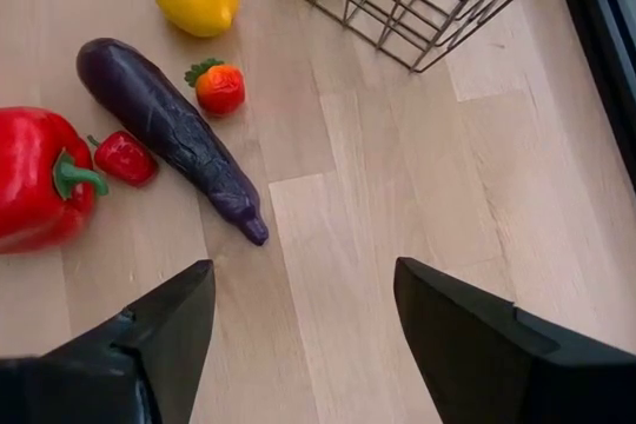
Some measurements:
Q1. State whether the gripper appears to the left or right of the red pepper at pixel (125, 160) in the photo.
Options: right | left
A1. right

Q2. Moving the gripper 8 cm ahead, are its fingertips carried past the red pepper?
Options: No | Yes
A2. No

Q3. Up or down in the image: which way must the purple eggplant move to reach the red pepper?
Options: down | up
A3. down

